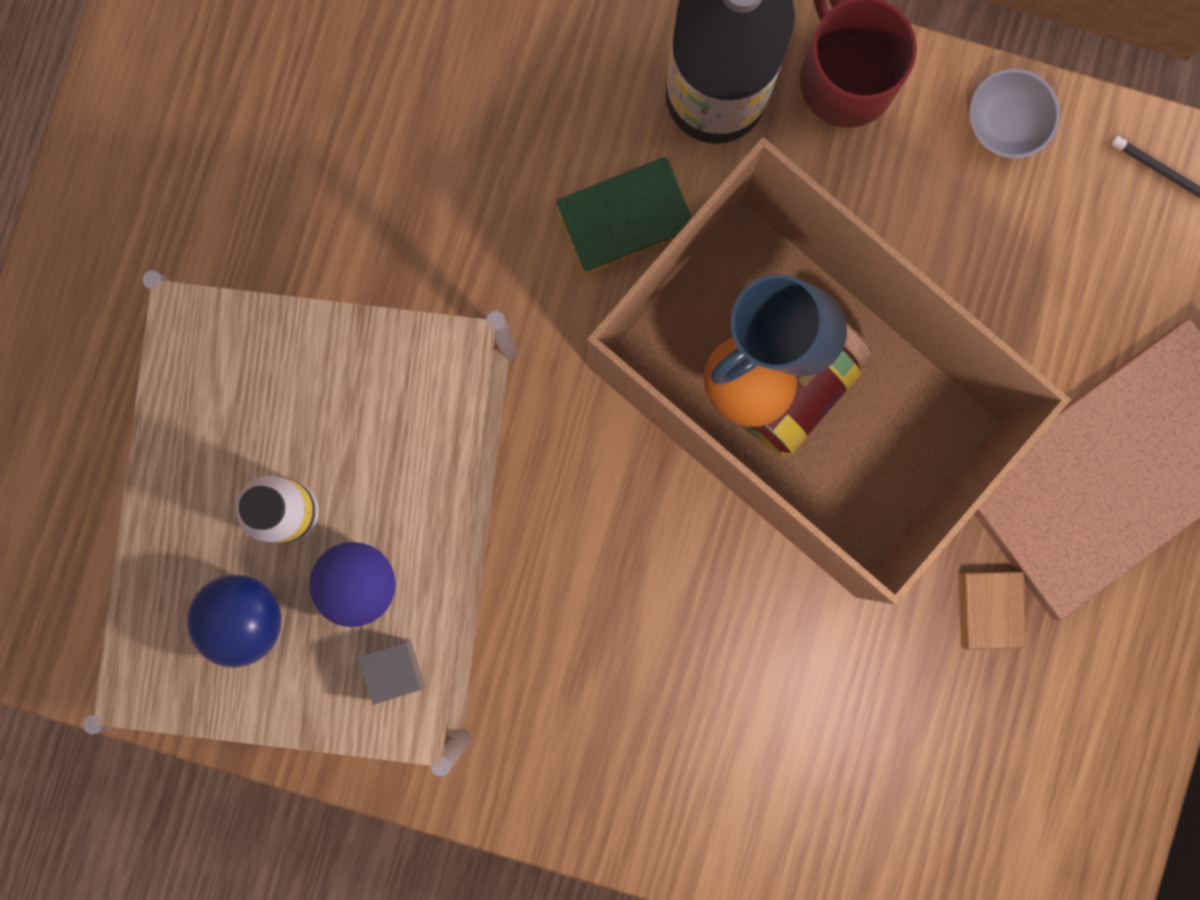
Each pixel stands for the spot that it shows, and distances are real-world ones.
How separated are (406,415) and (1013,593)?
21.26 inches

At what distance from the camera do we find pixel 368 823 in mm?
2376

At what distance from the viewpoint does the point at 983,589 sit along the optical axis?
1.567m

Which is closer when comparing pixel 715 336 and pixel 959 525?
pixel 959 525

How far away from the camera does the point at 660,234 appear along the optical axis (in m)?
1.591

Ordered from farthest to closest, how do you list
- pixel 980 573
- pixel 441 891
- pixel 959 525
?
1. pixel 441 891
2. pixel 980 573
3. pixel 959 525

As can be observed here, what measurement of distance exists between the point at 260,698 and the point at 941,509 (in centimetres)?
55.5

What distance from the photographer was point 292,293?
161.3 cm

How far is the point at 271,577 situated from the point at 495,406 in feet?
0.983

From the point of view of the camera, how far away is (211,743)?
159.2 centimetres

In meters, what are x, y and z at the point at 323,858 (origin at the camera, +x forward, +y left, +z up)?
(2.374, 0.350, -0.516)

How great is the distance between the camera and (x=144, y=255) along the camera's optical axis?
1.615 meters

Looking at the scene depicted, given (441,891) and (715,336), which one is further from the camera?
(441,891)

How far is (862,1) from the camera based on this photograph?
5.006 feet

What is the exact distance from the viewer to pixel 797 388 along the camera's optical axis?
1.531 m

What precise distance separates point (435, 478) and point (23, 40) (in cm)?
133.8

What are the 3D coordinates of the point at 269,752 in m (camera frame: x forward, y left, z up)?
(1.592, 0.280, -0.257)
